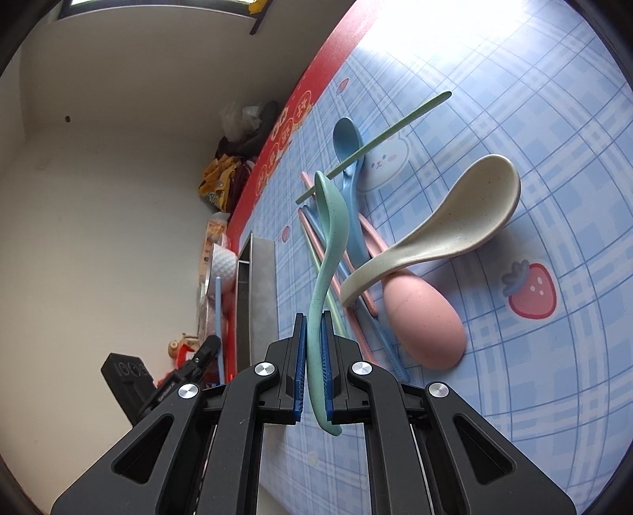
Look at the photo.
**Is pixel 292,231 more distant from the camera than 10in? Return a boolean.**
true

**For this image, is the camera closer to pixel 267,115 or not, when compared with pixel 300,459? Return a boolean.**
false

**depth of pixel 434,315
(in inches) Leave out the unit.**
4.1

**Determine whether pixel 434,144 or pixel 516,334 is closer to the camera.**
pixel 516,334

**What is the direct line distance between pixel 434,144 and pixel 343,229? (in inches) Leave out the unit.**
3.5

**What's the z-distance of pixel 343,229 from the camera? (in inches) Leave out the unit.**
4.8

